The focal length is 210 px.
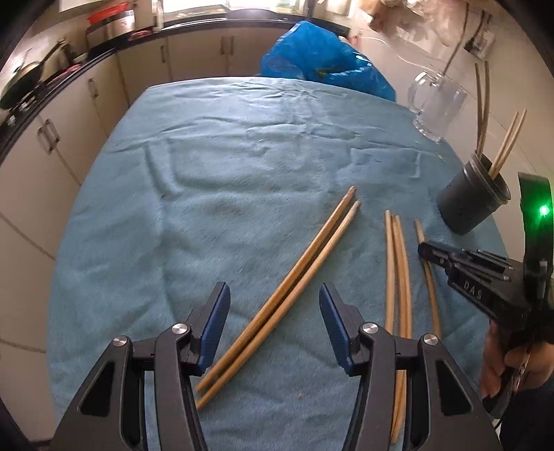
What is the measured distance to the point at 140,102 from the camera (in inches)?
11.21

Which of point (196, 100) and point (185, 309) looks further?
point (196, 100)

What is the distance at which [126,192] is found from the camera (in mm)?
188

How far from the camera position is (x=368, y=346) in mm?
69

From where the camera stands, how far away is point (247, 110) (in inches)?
11.11

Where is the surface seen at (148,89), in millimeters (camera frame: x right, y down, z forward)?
(-269, -302, 315)

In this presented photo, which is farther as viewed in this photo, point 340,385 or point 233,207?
point 233,207

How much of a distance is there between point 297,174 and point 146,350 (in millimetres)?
209

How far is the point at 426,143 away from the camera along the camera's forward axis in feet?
1.09

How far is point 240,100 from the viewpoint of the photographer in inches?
11.73

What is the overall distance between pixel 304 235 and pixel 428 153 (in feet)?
1.09

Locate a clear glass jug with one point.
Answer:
(435, 104)

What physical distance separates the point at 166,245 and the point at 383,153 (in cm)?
30.5

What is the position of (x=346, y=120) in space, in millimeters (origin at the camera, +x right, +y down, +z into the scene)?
(117, -184, 304)

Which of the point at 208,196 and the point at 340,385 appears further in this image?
the point at 208,196

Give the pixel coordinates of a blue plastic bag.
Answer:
[322, 73]

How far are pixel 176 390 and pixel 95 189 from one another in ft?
0.83

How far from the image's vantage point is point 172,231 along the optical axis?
174 mm

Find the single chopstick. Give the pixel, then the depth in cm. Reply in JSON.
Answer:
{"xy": [431, 295], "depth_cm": 17.2}

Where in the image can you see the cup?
(467, 201)

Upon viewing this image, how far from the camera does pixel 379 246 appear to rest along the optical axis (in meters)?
0.19
